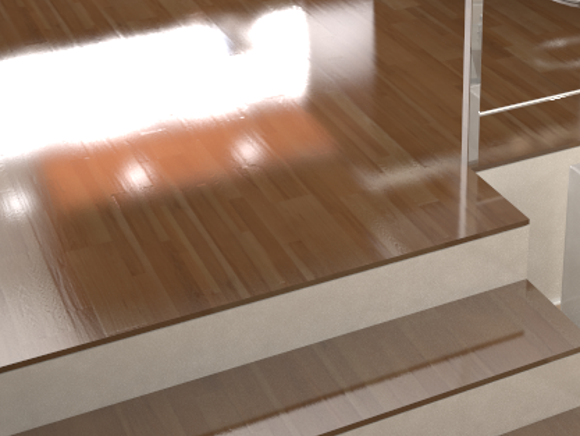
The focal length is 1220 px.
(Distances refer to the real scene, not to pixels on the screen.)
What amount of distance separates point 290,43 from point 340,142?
0.63m

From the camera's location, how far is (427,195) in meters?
2.72

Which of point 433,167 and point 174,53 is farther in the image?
point 174,53

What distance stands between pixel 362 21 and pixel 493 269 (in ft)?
3.98

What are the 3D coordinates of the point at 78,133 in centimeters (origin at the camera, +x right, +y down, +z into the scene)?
(-52, -21, 305)

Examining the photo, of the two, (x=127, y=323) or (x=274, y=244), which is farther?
(x=274, y=244)

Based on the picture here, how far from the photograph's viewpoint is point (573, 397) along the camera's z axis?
2.55 meters

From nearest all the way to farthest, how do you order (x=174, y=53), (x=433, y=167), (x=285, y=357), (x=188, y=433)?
(x=188, y=433), (x=285, y=357), (x=433, y=167), (x=174, y=53)

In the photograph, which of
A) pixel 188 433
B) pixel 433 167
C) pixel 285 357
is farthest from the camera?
pixel 433 167

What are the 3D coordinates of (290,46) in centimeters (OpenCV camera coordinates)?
(0, -49, 347)

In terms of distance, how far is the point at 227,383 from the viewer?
8.03 ft

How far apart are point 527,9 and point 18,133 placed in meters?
1.58

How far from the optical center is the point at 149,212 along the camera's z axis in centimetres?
271

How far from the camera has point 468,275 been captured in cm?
263

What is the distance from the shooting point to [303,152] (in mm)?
2920

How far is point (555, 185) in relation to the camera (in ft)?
9.69

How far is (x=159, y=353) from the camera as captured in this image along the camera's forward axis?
2.40m

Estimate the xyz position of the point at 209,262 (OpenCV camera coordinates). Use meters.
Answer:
(-0.16, 0.09, 2.53)

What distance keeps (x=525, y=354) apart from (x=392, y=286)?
0.98 feet

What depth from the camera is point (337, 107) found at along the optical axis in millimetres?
3120

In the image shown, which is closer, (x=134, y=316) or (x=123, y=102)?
(x=134, y=316)

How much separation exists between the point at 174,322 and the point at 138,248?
10.4 inches

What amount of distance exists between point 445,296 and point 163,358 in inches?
24.2
